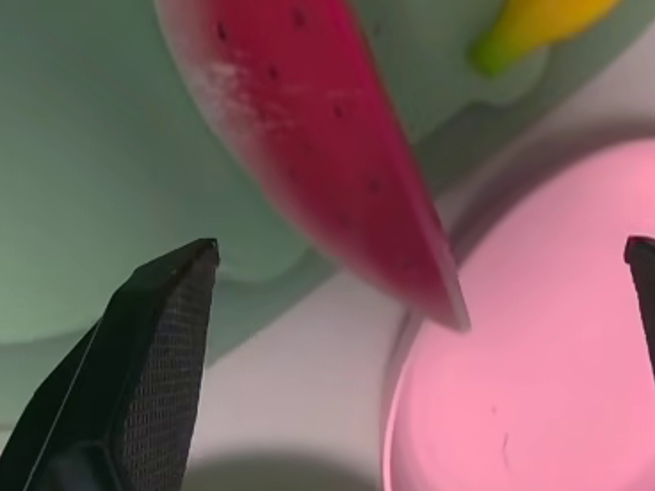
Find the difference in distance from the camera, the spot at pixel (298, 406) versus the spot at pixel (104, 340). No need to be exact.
6 inches.

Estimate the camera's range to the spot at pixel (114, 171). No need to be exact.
7 inches.

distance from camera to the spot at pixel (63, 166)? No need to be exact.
7 inches.

